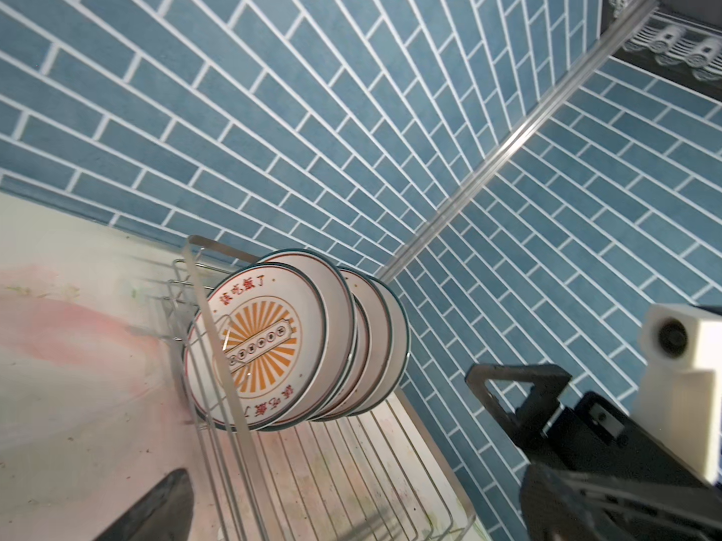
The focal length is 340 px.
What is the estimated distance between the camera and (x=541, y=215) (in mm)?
792

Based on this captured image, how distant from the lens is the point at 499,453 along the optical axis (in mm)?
726

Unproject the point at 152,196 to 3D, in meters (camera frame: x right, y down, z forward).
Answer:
(-0.315, -0.104, 0.508)

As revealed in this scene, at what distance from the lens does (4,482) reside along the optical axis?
225 mm

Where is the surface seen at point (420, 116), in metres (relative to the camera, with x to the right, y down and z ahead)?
(0.116, -0.278, 0.669)

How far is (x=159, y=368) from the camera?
378mm

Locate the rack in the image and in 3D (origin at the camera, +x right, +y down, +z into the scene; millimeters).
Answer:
[356,477], at (-6, 283, 479)

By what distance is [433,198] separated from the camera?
0.87 metres

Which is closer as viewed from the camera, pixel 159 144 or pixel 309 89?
pixel 159 144

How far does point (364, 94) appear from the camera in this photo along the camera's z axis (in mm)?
576

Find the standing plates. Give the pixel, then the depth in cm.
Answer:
(262, 342), 37.9 cm

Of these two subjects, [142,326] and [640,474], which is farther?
[142,326]

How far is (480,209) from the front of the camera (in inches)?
34.39

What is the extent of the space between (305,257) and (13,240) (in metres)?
0.31

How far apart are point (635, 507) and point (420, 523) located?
0.46m

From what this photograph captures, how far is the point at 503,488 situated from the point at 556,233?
0.53m

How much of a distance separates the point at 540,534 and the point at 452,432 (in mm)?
788

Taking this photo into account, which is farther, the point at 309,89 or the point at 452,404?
the point at 452,404

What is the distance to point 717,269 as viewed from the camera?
0.61 m
